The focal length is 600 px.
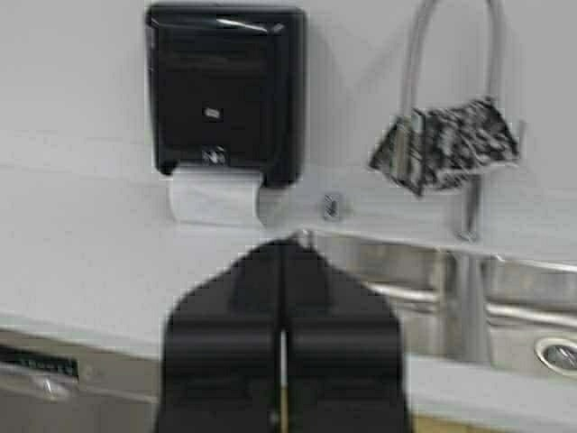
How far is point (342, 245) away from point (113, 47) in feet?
2.17

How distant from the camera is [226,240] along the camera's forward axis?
3.843ft

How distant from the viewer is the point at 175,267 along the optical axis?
1069 mm

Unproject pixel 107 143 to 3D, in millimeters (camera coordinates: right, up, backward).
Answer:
(-429, 217, -1410)

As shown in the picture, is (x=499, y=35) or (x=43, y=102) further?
(x=43, y=102)

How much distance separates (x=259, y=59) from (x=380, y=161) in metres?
0.28

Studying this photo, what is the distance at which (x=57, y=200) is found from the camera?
1.33 metres

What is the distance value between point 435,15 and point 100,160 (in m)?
0.82

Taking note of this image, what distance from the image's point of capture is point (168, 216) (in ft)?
4.14

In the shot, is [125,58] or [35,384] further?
[125,58]

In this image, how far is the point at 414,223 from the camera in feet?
4.15

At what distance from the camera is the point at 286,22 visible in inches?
41.71

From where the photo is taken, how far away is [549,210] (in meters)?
1.20

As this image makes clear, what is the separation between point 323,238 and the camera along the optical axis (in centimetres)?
123.3

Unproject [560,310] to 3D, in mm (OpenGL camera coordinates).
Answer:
(516, -142, -1148)

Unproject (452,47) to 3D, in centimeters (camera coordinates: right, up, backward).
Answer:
(30.6, 35.8, -113.4)

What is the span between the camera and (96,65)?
1336mm

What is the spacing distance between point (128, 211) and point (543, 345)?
871mm

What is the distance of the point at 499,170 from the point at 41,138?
106.0cm

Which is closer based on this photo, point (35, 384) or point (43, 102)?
point (35, 384)

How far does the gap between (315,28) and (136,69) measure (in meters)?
0.41
